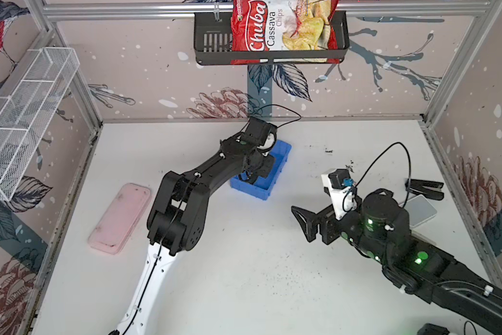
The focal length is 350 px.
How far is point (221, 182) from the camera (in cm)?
73.4
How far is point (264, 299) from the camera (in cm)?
86.3
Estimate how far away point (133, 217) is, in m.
0.964
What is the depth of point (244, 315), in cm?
83.1
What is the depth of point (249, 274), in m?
0.889
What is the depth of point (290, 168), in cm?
109.9
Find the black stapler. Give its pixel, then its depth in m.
(428, 189), 1.021 m
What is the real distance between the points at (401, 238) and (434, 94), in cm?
81.8
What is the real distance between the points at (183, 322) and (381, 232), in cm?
52.3
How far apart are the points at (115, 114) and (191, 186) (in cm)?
72.4
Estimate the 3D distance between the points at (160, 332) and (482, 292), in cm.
65.5
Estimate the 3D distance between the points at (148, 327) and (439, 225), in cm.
80.0
